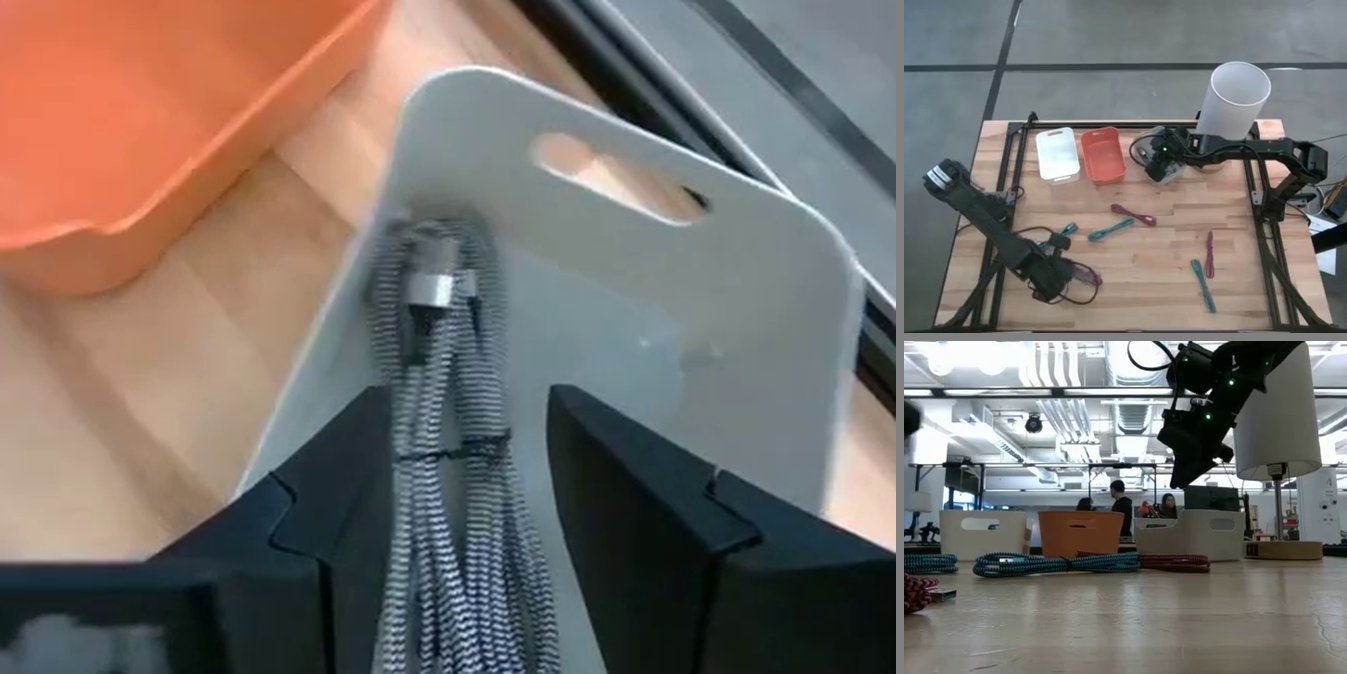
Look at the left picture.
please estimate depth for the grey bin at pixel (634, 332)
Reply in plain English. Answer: Its depth is about 10.1 inches.
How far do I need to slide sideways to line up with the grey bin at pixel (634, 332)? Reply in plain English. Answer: Roughly 2.7 inches right.
